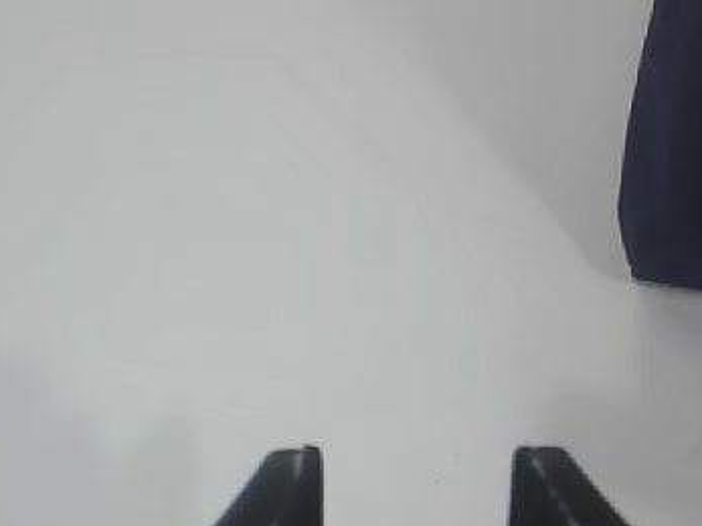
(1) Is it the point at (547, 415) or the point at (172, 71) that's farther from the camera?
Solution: point at (172, 71)
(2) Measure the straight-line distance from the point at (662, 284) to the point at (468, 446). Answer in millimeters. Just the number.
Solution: 106
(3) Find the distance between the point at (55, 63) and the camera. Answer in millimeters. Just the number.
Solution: 540
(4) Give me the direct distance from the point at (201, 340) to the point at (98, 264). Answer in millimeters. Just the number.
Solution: 69
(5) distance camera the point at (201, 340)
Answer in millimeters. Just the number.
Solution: 415
